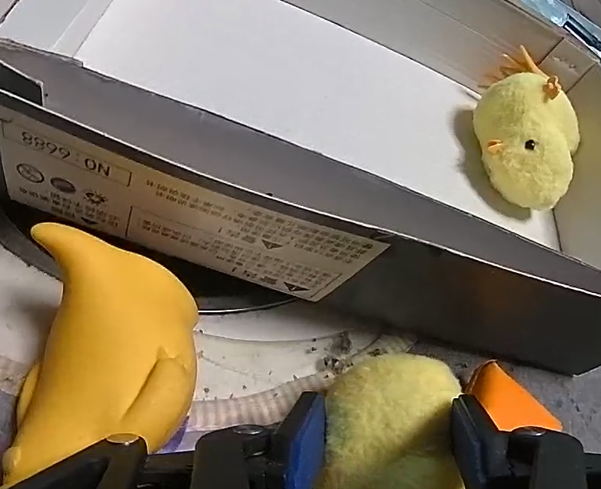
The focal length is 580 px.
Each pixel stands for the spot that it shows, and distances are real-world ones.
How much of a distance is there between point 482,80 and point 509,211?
9.5 cm

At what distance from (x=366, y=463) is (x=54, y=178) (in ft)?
0.393

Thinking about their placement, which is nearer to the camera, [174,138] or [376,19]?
[174,138]

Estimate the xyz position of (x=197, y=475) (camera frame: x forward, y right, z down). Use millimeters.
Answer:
(86, -17, 36)

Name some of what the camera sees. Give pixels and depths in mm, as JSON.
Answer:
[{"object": "plush chick", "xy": [401, 467], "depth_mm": 135}, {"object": "open cardboard box", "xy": [247, 221], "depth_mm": 162}, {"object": "rubber duck", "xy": [109, 344], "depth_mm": 132}]

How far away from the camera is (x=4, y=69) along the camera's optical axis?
0.131 m

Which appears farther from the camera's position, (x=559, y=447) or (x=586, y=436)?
(x=586, y=436)

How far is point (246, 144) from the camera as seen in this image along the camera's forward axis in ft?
0.490

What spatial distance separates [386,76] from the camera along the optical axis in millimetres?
308

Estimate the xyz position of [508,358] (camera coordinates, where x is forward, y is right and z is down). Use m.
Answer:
(0.241, 0.092, 0.051)

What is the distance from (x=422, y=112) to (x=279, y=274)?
15.9 centimetres

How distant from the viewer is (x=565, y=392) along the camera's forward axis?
24.9 centimetres

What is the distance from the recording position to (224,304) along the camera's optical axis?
20.4 centimetres

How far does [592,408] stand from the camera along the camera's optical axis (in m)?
0.252

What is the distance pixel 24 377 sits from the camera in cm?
15.8

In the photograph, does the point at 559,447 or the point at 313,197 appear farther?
the point at 313,197

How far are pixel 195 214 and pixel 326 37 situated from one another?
0.182 m

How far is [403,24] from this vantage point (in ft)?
1.019
